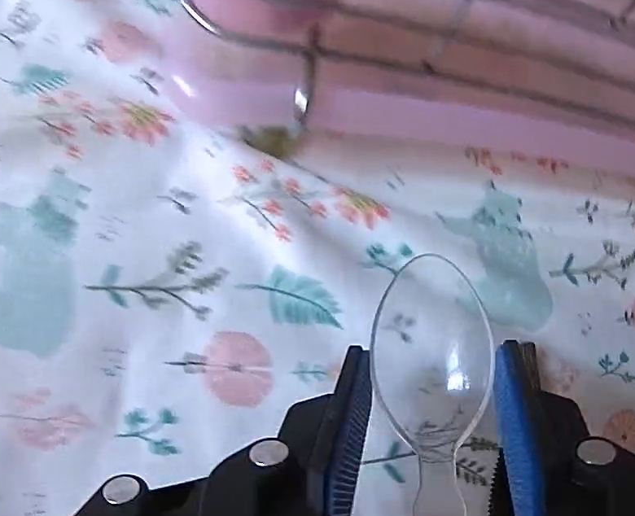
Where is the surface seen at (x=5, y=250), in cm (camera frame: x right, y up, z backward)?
(-10.9, 0.1, -14.8)

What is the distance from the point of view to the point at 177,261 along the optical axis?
15.7 centimetres

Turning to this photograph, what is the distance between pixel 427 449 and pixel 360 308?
4.9 centimetres

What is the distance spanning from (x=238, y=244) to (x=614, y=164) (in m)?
0.146

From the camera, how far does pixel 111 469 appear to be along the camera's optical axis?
5.12 inches

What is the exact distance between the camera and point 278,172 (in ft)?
0.550

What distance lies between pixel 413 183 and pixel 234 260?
7.0 centimetres

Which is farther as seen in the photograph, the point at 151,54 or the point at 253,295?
the point at 151,54

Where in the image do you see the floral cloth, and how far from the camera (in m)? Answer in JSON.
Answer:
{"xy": [50, 214], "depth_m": 0.155}

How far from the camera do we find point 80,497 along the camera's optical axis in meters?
0.124

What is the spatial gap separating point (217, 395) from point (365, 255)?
0.066 meters

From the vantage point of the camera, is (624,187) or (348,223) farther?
(624,187)

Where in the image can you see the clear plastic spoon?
(431, 335)

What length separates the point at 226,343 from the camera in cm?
15.0

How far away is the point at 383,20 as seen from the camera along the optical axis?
13.9cm

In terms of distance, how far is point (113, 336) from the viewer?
5.70 inches

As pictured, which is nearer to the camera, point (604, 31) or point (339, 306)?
point (339, 306)

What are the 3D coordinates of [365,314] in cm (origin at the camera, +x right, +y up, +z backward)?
(1.5, -1.8, -15.8)

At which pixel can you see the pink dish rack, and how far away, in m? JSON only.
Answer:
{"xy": [513, 84], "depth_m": 0.160}

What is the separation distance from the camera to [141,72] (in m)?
0.176
